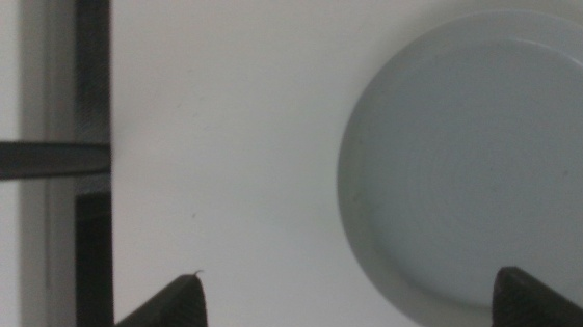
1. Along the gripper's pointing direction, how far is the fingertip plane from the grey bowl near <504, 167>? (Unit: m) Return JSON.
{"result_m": 0.152}
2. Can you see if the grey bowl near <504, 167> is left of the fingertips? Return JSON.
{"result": false}
